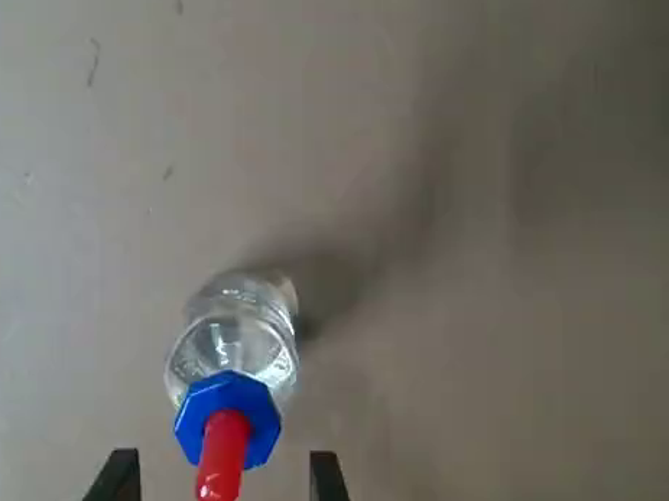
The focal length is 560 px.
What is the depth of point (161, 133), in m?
0.261
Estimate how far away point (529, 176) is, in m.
0.269
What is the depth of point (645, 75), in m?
0.257
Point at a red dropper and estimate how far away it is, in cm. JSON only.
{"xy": [221, 464], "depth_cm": 16.7}
